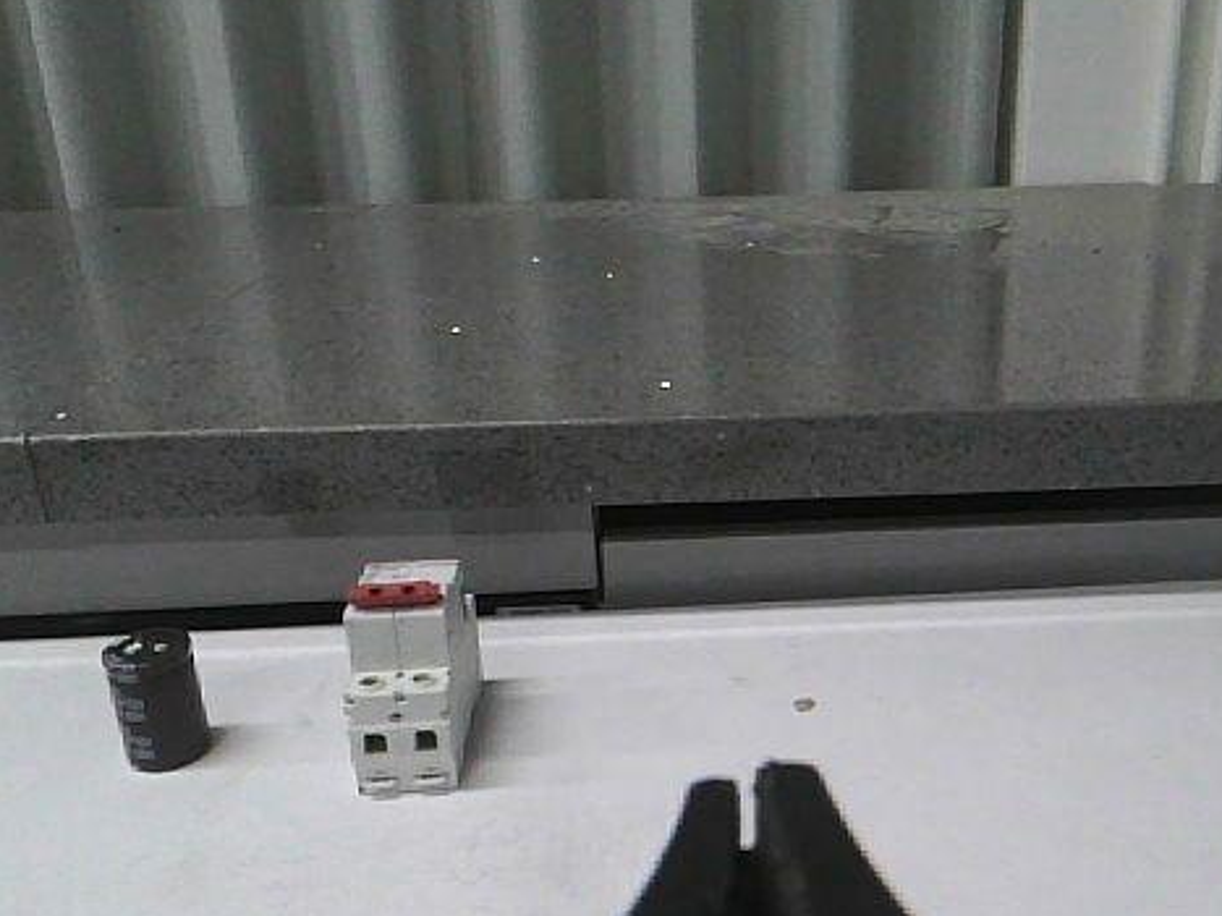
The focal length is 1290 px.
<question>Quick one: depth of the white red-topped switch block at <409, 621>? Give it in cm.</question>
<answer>Approx. 45.2 centimeters.</answer>
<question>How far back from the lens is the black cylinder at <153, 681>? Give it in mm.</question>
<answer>Approx. 466 millimeters.</answer>
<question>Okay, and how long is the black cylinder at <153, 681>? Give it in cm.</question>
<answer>Approx. 5.2 centimeters.</answer>
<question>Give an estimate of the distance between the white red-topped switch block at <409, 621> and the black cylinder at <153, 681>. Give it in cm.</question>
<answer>Approx. 9.8 centimeters.</answer>
